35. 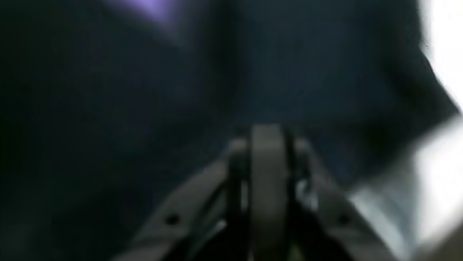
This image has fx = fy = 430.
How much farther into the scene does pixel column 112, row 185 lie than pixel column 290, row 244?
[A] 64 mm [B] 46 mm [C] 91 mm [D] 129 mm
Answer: C
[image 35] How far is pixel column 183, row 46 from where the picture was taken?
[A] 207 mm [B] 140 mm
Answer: A
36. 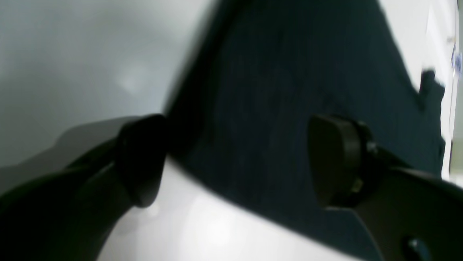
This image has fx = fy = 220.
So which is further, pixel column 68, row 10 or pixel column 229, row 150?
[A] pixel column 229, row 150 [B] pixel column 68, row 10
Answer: A
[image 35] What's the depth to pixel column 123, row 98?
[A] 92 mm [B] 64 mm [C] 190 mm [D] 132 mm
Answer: C
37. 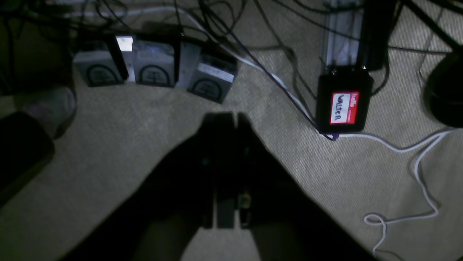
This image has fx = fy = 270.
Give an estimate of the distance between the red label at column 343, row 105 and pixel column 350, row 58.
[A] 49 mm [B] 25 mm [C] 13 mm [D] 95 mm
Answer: D
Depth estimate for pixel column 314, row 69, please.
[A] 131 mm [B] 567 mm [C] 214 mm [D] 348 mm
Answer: B
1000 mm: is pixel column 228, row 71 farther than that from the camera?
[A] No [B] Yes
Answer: A
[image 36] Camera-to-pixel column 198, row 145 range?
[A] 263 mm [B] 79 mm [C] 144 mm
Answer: C
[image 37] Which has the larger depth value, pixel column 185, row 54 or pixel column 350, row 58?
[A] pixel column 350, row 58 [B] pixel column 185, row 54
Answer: B
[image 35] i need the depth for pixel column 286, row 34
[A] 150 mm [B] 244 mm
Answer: B
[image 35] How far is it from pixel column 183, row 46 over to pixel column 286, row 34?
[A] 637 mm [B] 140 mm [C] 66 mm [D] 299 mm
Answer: C
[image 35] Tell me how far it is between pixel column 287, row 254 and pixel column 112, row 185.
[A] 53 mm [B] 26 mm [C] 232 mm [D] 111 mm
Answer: D
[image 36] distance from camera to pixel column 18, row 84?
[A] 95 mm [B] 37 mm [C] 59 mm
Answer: A
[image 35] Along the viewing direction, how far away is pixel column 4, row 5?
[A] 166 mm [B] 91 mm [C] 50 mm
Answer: A
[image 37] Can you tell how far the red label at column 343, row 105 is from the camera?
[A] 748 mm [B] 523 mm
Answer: B
